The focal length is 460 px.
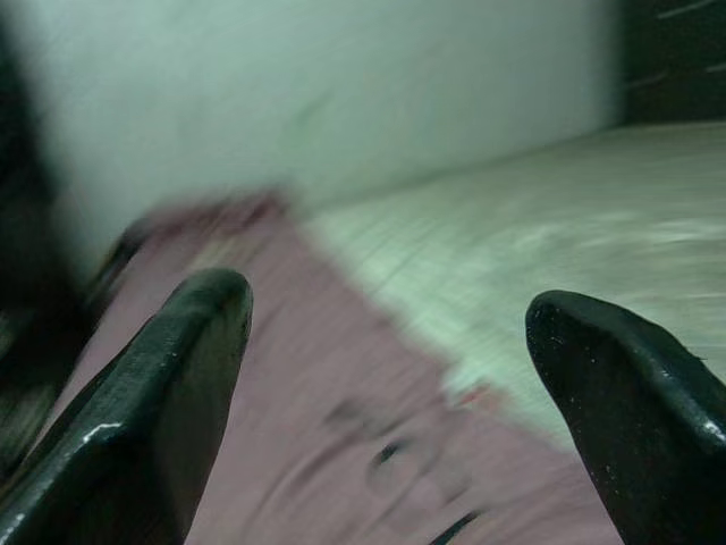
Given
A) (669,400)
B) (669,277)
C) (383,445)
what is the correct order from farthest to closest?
(669,277), (383,445), (669,400)

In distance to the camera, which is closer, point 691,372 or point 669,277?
point 691,372

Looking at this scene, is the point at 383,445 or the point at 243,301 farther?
the point at 383,445

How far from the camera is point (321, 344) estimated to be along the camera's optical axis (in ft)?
1.73

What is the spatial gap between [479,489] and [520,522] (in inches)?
1.36

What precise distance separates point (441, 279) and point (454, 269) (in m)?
0.04

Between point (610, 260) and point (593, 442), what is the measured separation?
0.61 m

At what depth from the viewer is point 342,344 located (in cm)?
51.2

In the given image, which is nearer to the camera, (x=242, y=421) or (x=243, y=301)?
(x=243, y=301)

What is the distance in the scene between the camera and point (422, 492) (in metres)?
0.29

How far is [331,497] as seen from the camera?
30.8 cm

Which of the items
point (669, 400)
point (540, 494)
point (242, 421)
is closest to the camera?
point (669, 400)

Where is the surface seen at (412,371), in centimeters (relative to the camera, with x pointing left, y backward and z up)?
(-4.2, -42.5, -9.2)

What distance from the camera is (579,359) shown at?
8.4 centimetres

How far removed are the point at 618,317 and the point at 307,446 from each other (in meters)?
0.33

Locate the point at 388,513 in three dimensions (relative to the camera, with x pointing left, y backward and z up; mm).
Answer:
(-14, -285, -149)

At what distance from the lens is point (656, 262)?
57.7 cm

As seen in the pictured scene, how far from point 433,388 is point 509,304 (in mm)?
214

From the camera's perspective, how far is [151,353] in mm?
65

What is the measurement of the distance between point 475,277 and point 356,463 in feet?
1.29

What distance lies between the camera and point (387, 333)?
1.674 ft

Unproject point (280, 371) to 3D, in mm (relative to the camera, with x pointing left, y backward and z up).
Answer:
(90, -492, -106)

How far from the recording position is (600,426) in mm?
78
